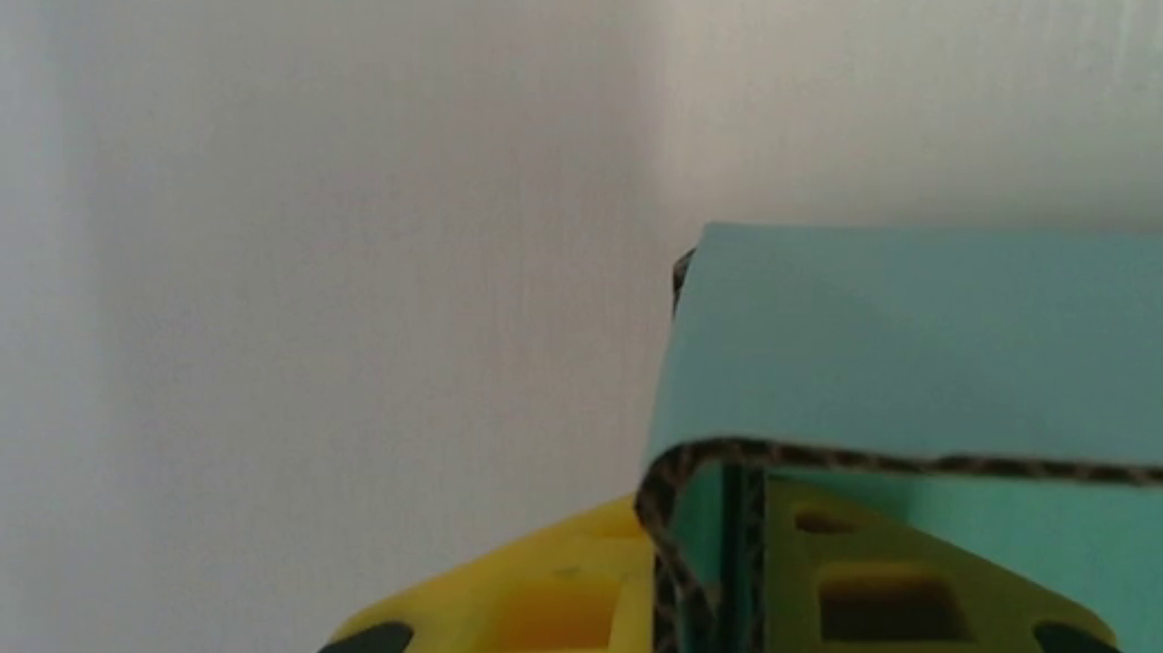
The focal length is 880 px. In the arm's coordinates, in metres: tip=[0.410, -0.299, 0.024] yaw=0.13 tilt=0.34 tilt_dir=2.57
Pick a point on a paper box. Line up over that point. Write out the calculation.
Paper box: at (1063, 343)
Going straight down, the gripper lands at: (745, 464)
Offset right in the image: about 0.032 m
Offset up in the image: about 0.029 m
Image right, in the arm's axes = (cos(yaw), sin(yaw)) = (cos(0.13), sin(0.13)) = (0.992, 0.130)
Image up, in the arm's axes = (-sin(yaw), cos(yaw)) = (-0.130, 0.992)
Move = offset right * image right + offset up * image up = 0.032 * (0.992, 0.130) + 0.029 * (-0.130, 0.992) = (0.028, 0.033) m
New position = tip + move = (0.410, -0.299) + (0.028, 0.033) = (0.438, -0.266) m
Distance to move = sqrt(0.028^2 + 0.033^2) = 0.043 m
Lined up before the move (within 0.02 m)? 0.043 >= 0.02, so no
